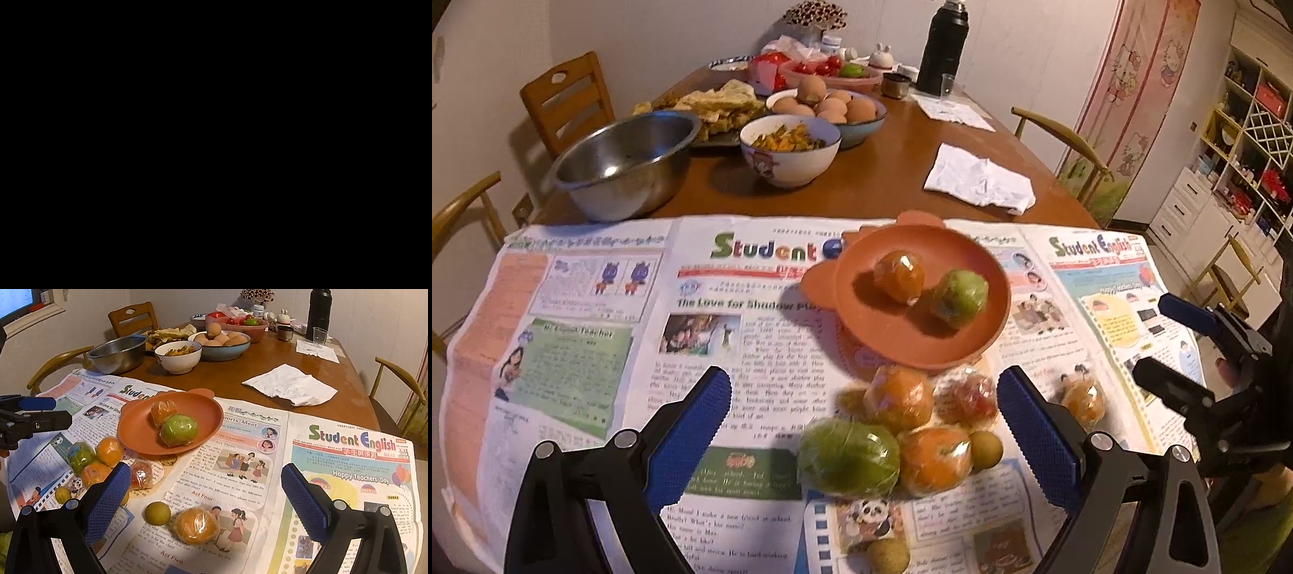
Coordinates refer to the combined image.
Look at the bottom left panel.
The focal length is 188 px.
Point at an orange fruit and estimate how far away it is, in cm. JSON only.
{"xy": [163, 412], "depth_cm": 27.2}
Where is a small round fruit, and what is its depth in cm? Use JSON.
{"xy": [157, 513], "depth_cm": 16.1}
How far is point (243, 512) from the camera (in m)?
0.178
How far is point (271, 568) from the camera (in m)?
0.125
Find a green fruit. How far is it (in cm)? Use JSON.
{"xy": [179, 430], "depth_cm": 23.6}
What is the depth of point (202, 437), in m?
0.262
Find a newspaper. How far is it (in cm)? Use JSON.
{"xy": [352, 456], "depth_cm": 21.6}
